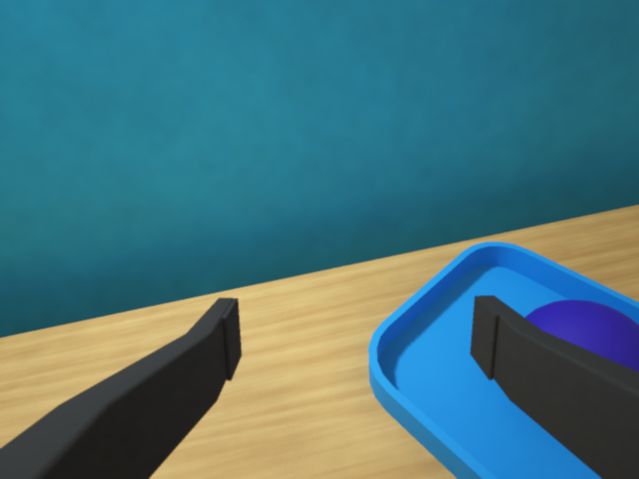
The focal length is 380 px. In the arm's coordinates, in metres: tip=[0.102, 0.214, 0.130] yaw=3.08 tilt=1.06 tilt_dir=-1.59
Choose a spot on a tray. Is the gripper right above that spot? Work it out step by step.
Tray: at (454, 380)
Spot straight below the gripper: (362, 447)
Offset right in the picture ≈ 0.059 m
Offset up in the picture ≈ 0.035 m
Picture right, in the arm's axes = (cos(yaw), sin(yaw)) = (cos(3.08), sin(3.08)) = (-0.998, 0.062)
Picture up, in the arm's axes = (-sin(yaw), cos(yaw)) = (-0.062, -0.998)
Move = offset right × picture right + offset up × picture up = 0.059 × (-0.998, 0.062) + 0.035 × (-0.062, -0.998) = (-0.061, -0.031) m
New position = tip + move = (0.102, 0.214) + (-0.061, -0.031) = (0.041, 0.183) m
Distance to move = √((-0.061)² + (-0.031)²) = 0.068 m
Lined up (within 0.02 m)? 0.068 ≥ 0.02, so no
